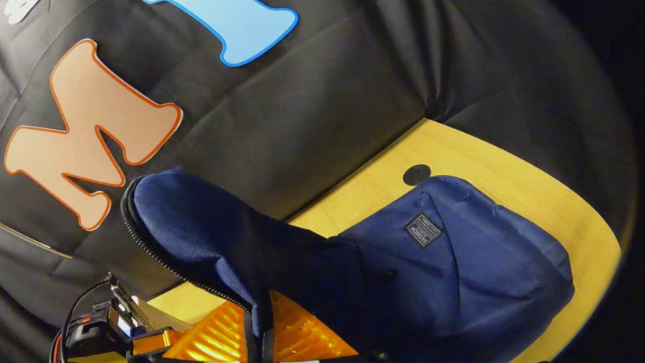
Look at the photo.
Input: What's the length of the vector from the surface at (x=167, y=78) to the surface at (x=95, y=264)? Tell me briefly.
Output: Looks like 561 millimetres.
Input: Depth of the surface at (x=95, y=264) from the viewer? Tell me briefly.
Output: Around 403 millimetres.
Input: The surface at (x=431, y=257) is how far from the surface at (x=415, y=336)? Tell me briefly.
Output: It's about 109 millimetres.
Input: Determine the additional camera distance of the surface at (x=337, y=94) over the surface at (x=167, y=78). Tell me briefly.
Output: Approximately 118 millimetres.
